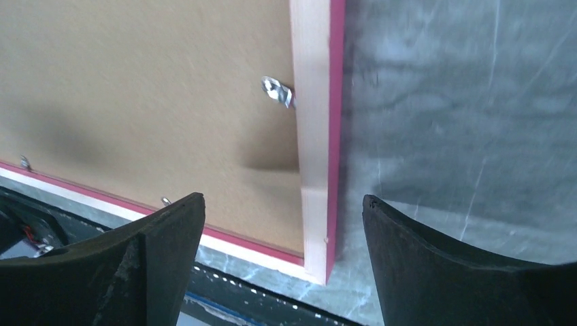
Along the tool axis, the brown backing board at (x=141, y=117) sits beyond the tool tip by 6 cm.
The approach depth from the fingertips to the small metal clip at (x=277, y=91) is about 3 cm.
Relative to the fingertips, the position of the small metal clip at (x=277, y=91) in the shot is higher.
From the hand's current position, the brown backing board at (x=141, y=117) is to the left.
